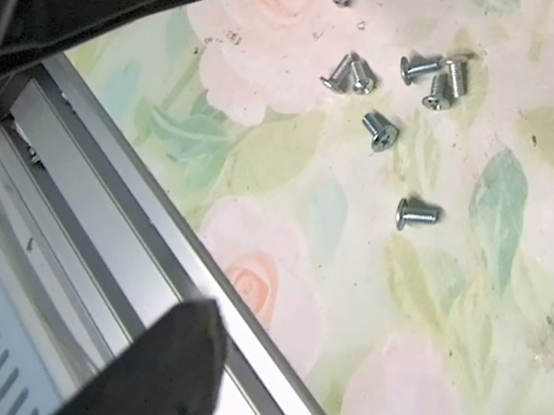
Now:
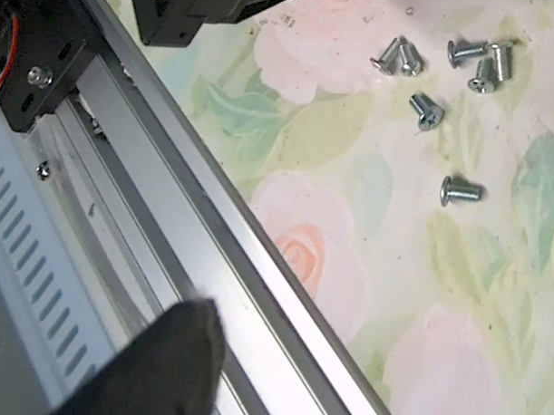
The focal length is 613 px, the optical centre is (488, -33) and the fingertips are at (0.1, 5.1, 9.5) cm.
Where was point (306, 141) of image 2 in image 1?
[255, 165]
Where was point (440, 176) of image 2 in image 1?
[396, 198]
